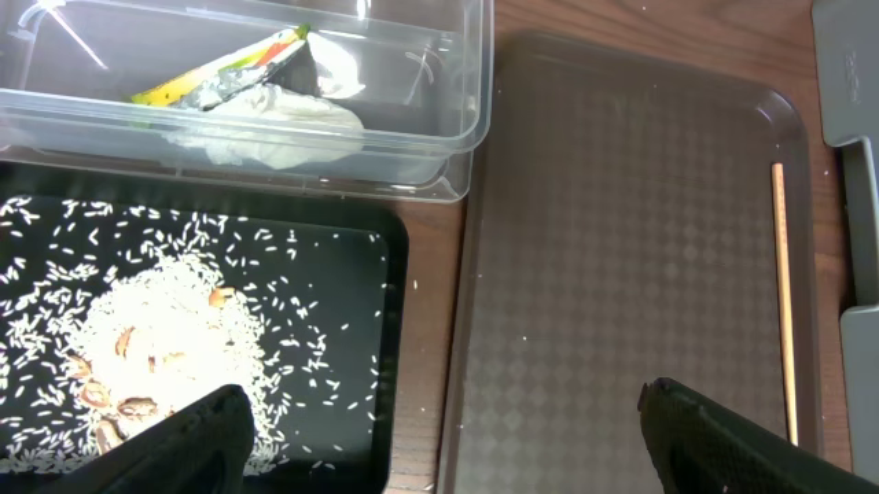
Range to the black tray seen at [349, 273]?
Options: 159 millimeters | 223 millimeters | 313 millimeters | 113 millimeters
313 millimeters
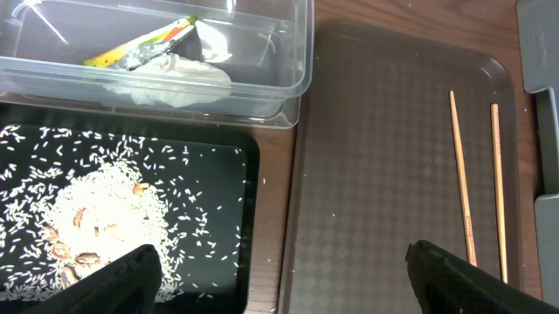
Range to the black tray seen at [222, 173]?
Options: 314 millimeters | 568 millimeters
314 millimeters
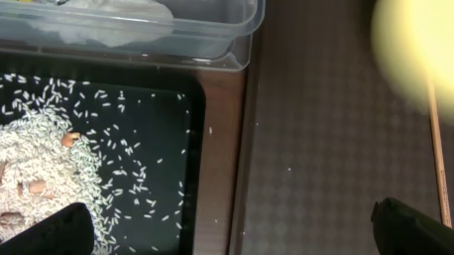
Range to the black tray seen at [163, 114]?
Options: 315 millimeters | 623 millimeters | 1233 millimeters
315 millimeters
